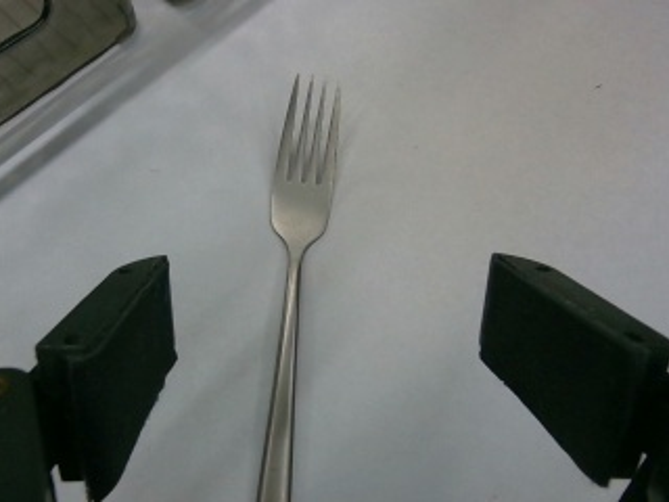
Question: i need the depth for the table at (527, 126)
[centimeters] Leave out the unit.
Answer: 21.2

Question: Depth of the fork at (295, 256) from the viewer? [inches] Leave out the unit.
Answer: 6.9

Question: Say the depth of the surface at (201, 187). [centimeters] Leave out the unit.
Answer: 17.7

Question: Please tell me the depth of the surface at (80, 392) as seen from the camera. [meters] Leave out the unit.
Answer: 0.060

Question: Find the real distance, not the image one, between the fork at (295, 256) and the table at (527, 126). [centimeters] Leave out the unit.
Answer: 12.3

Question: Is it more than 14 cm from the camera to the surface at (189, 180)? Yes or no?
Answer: yes

